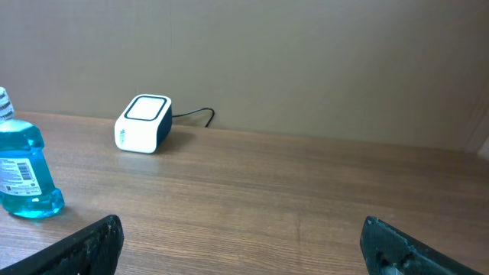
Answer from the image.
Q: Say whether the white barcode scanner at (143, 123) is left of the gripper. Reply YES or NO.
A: YES
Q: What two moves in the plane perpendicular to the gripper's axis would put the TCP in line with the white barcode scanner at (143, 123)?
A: left: 200 mm / down: 110 mm
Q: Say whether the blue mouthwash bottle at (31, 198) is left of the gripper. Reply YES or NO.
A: YES
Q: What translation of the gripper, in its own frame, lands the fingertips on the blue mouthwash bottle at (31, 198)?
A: left: 276 mm / down: 135 mm / forward: 184 mm
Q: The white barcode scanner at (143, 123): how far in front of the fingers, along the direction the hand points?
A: 387 mm
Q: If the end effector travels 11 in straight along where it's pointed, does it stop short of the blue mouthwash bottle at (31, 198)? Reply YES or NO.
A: NO
